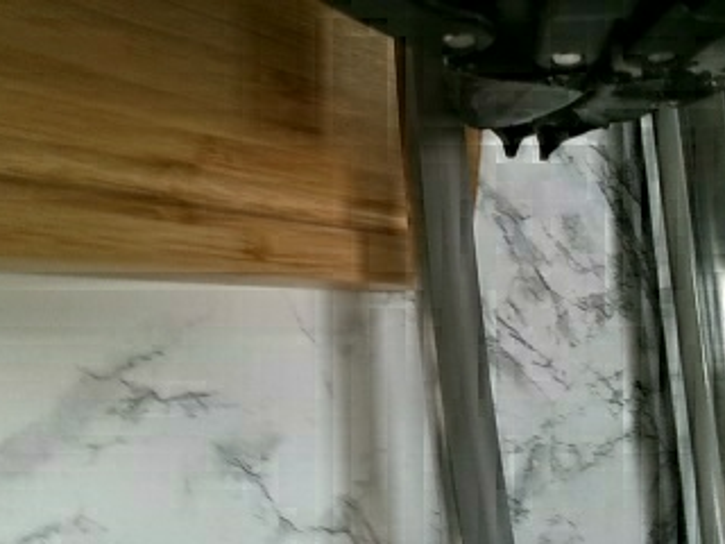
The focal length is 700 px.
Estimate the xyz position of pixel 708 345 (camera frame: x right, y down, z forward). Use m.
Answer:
(0.152, 0.033, 0.301)

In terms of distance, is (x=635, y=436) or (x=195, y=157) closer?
(x=195, y=157)

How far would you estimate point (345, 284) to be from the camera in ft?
0.65

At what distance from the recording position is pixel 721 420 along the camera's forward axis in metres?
0.30

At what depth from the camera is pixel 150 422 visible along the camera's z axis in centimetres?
17.1

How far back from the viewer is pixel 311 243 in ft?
0.60

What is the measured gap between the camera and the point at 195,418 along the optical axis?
17.8cm

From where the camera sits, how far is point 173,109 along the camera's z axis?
161mm

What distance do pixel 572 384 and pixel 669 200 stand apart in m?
0.10

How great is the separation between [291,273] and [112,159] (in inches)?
1.97

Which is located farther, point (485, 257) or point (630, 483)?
point (630, 483)

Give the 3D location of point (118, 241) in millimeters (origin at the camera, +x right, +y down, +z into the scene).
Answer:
(-51, -6, 150)

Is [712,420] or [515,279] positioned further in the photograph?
[712,420]

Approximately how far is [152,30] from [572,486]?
8.88 inches

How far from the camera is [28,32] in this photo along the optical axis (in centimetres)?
14.2

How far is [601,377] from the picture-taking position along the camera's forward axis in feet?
0.98

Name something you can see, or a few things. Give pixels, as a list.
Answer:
- handle [456,341]

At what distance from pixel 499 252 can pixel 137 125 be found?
0.15 m
